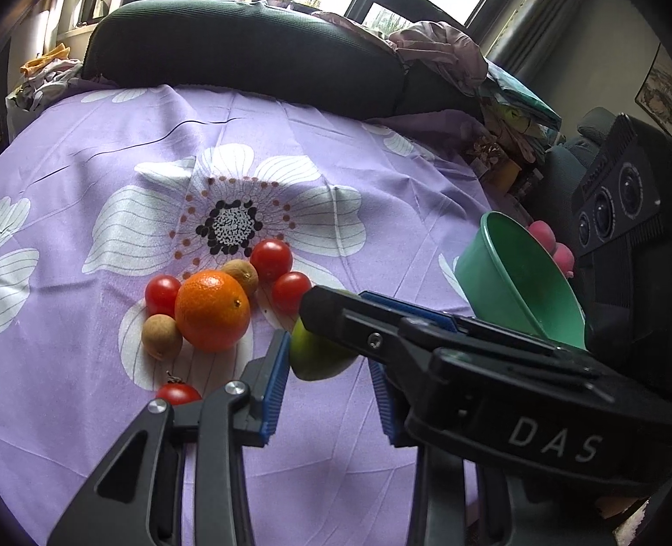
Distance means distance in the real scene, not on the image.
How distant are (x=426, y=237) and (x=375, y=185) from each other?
0.115 m

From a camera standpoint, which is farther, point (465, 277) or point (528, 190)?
point (528, 190)

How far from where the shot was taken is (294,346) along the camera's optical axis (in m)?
0.106

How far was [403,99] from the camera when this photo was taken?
0.524 metres

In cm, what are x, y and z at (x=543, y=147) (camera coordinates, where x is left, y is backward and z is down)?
(-73.9, -64.9, -44.3)

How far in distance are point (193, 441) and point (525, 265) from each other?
39.5 cm

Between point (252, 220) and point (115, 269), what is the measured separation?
4.41 inches

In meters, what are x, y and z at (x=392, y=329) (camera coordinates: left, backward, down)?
(-0.016, -0.075, 0.016)

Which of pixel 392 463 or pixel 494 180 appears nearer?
pixel 392 463

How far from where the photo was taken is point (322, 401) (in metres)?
0.149

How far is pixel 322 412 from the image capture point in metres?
0.145

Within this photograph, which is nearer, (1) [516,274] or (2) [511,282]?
(2) [511,282]

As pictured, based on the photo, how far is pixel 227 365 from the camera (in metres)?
0.142

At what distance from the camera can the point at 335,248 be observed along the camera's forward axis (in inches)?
8.90

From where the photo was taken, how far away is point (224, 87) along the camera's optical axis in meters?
0.384

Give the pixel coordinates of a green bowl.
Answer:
(519, 287)

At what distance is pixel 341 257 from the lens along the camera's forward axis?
22.3cm

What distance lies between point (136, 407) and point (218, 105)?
1.315ft
